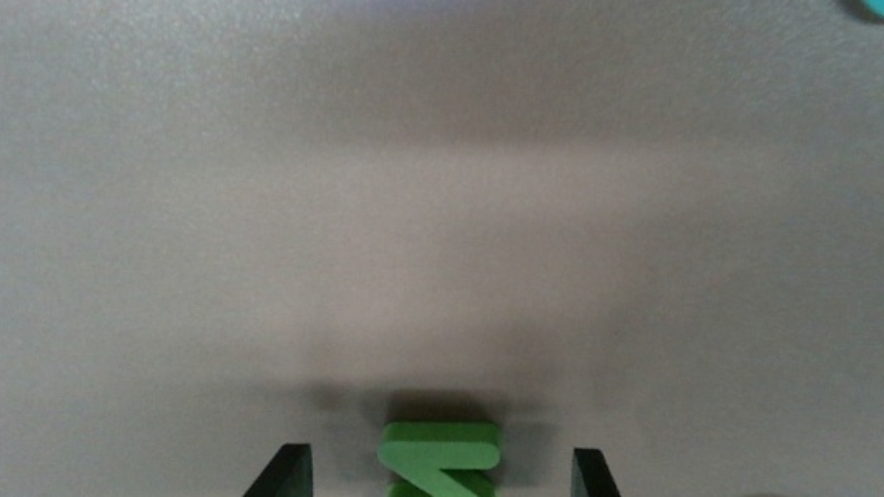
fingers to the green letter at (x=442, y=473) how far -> approximately 0.8 cm
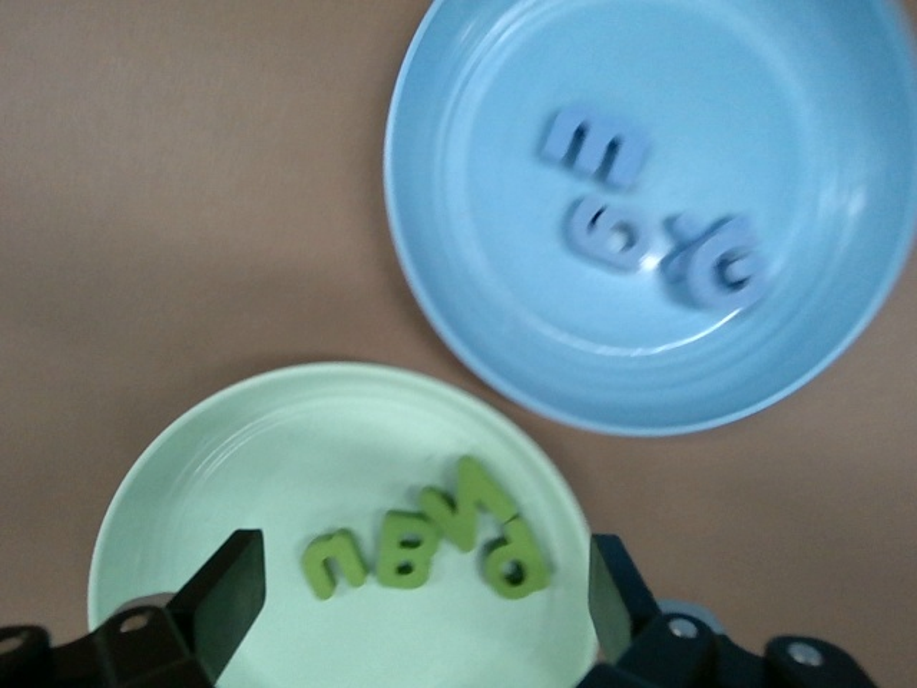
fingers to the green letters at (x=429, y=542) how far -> approximately 6.5 cm
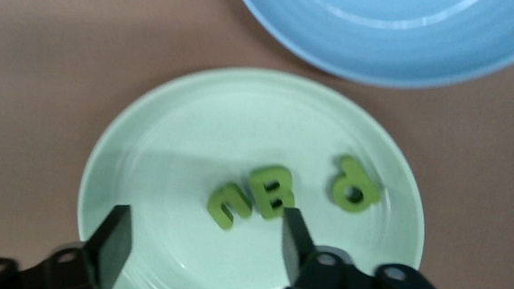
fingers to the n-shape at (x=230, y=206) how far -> approximately 5.5 cm
